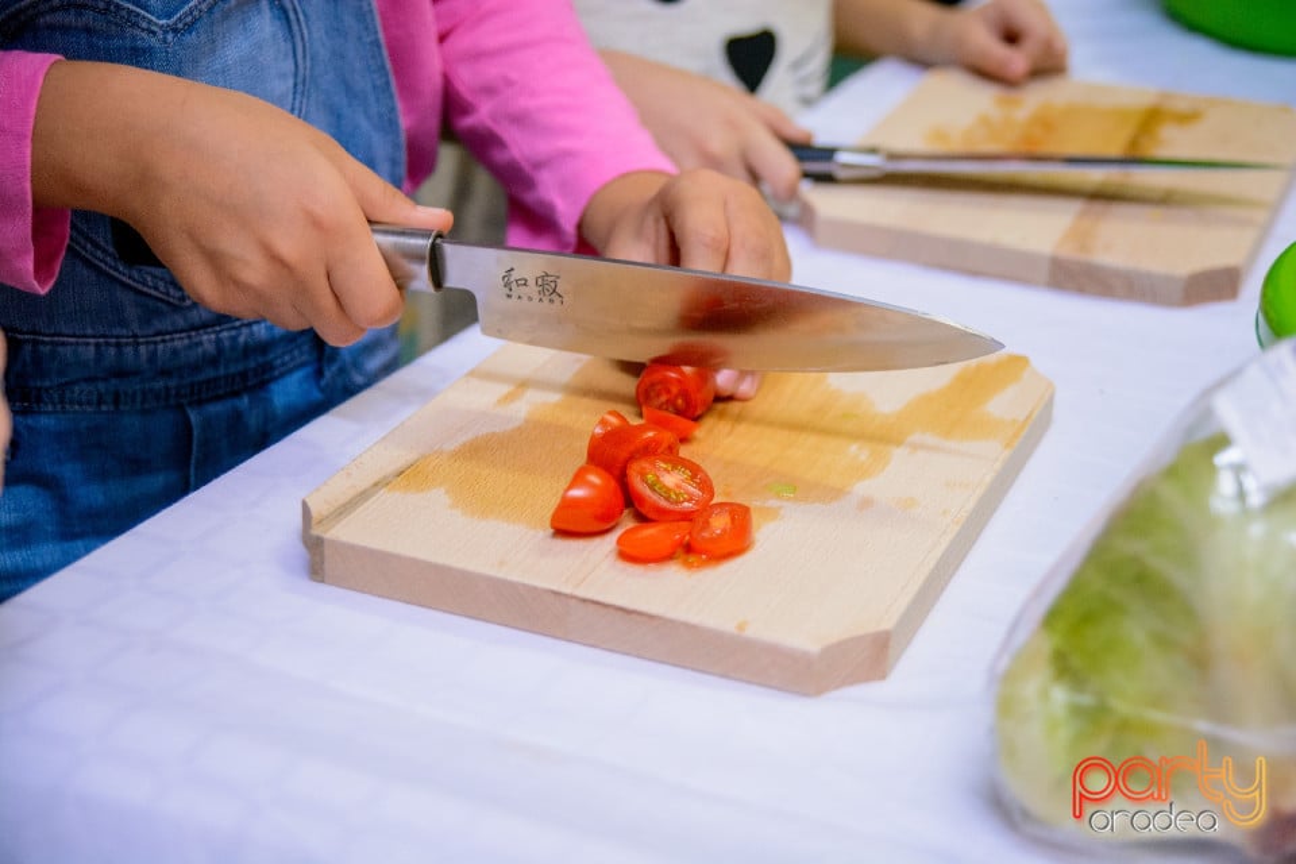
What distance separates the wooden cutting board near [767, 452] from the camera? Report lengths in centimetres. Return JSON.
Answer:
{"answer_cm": 77.5}
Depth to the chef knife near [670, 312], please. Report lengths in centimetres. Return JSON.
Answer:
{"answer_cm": 77.3}
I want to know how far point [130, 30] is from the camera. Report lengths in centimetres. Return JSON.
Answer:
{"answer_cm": 82.3}
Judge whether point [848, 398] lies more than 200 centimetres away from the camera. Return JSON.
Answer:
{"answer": false}
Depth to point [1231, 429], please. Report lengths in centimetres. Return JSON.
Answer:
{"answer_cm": 57.4}
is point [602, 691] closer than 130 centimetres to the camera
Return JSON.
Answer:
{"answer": true}
